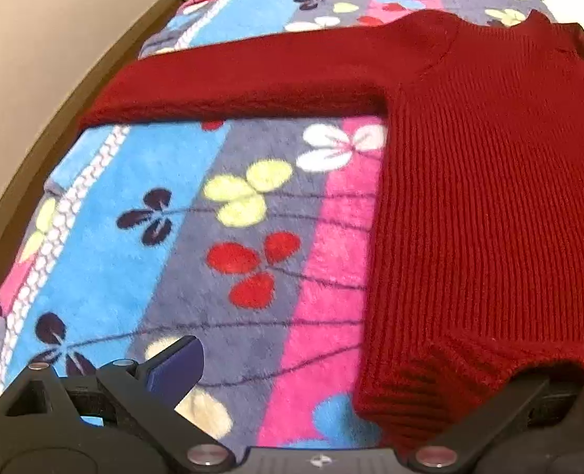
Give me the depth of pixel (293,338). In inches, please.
about 7.8 inches
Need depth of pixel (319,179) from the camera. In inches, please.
about 10.0 inches
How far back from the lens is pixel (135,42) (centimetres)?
about 146.3 centimetres
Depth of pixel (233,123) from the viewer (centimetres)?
about 29.6 centimetres
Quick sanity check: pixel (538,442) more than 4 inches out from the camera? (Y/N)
N
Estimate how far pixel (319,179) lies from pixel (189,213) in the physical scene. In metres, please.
about 0.088 metres
